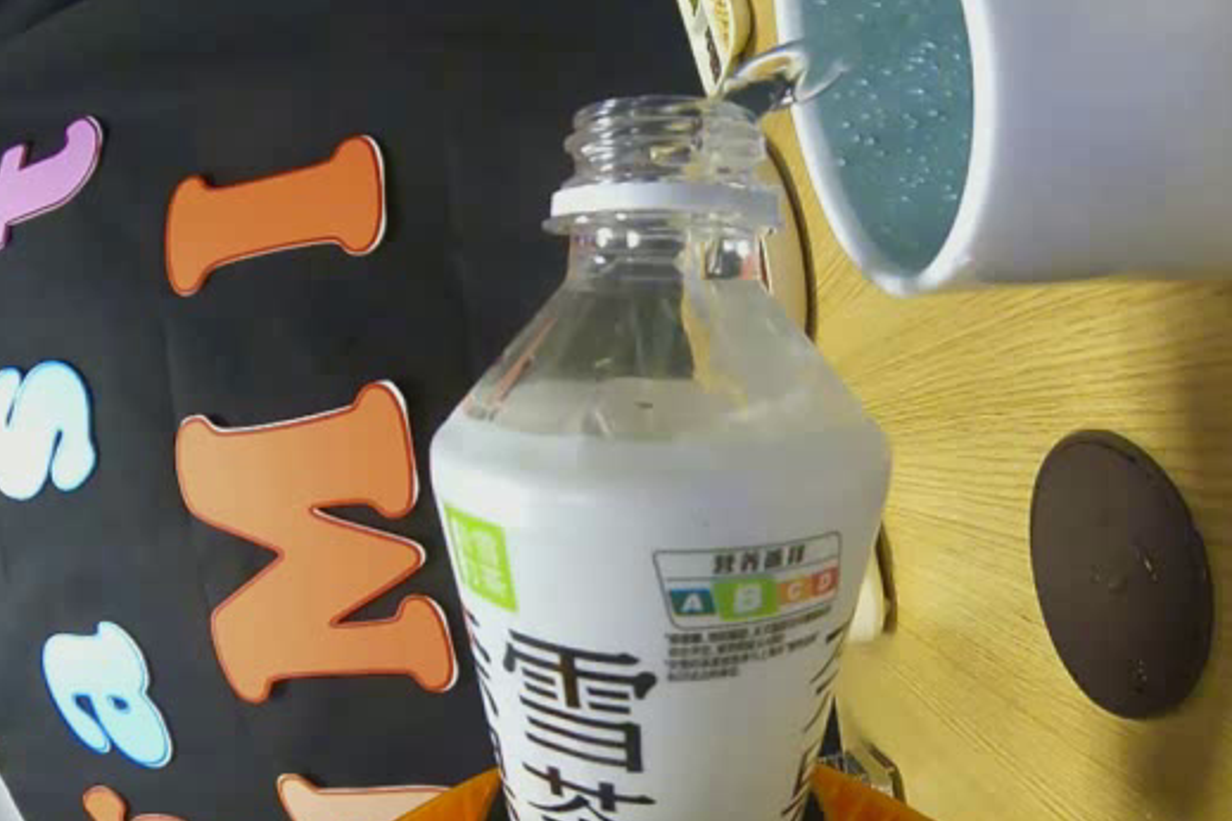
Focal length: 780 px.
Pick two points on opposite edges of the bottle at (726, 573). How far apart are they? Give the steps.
True span ≈ 4.9 cm
Edges: (468, 619), (872, 547)
Span in pixels = √((872 − 468)² + (619 − 547)²) = 410 px
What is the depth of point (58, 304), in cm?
81.3
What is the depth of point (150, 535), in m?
0.797
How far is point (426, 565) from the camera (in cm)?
77.5
